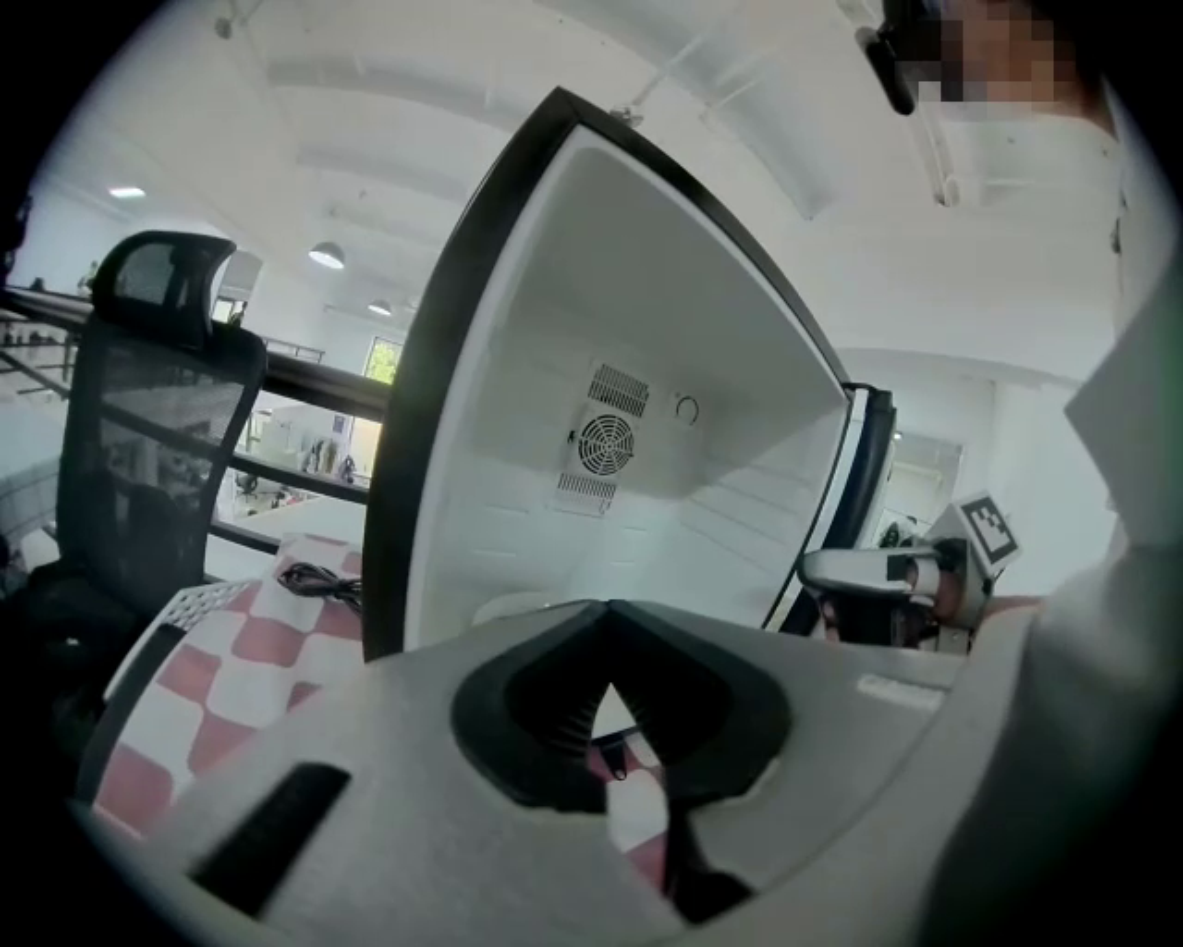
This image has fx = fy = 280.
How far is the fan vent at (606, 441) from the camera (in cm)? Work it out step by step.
Real size: about 8.7 cm
Edge pixels: (606, 415), (606, 476)
Apparent size = 476 - 415 = 61 px
Depth = focal length * real size / apparent size = 280 * 8.7 / 61 = 39.9 cm
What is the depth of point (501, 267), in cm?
9.6
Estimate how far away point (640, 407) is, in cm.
40.0
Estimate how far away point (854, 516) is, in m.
0.270
